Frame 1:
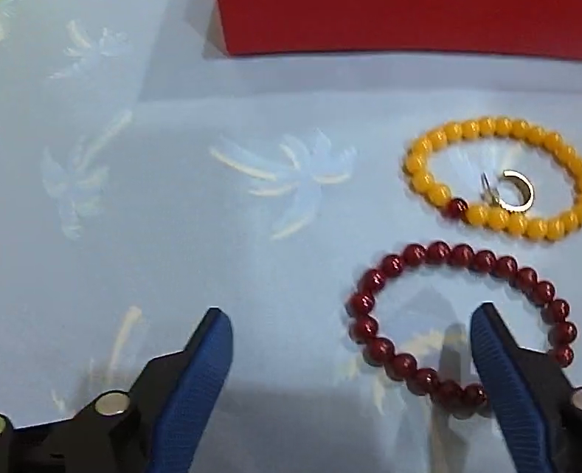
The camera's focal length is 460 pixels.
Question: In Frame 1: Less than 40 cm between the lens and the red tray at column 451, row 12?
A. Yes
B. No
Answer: A.

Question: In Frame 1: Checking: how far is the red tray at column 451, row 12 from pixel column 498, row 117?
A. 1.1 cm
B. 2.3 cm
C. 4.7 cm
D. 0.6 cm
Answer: C.

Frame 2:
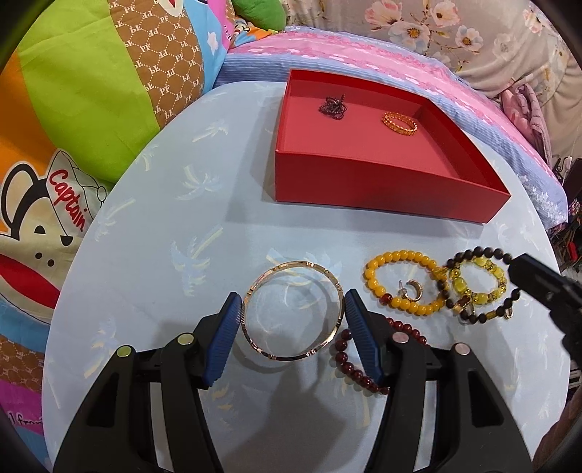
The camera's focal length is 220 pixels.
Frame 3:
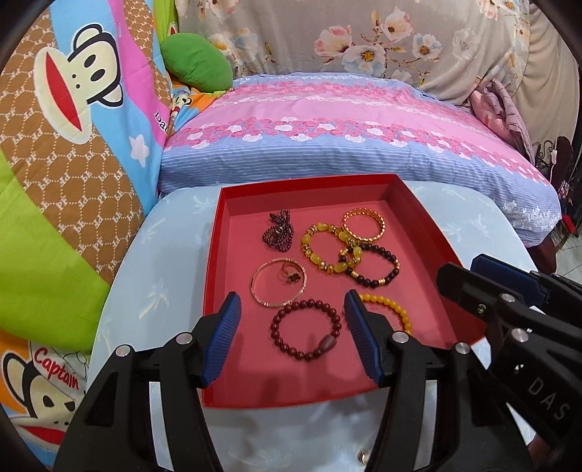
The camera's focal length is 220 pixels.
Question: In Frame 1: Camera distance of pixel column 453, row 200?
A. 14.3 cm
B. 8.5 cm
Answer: A.

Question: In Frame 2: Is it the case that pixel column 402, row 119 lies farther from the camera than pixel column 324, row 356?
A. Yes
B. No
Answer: A.

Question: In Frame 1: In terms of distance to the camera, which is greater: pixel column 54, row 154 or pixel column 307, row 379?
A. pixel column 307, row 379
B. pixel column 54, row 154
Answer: B.

